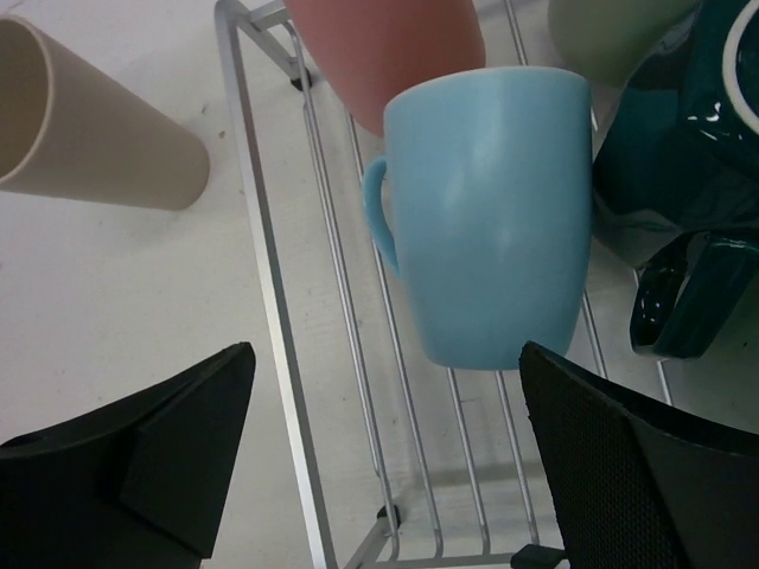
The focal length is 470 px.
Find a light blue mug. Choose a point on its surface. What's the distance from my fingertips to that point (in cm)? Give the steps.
Where the fingertips would meet: at (384, 348), depth ≈ 14.9 cm
Light blue mug: at (489, 160), depth ≈ 15.5 cm
Ahead = object depth - fingertip depth = 15.5 - 14.9 = 0.6 cm
Right of the fingertips ≈ 3.5 cm
Down from the fingertips ≈ -6.1 cm
Distance = √(ahead² + right² + down²) = √(0.6² + 3.5² + (-6.1)²) = 7.1 cm
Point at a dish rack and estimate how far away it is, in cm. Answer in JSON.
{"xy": [235, 18], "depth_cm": 23.5}
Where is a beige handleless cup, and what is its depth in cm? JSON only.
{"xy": [80, 136], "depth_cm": 23.5}
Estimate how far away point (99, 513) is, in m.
0.071
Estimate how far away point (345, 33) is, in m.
0.168
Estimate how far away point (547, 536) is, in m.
0.263
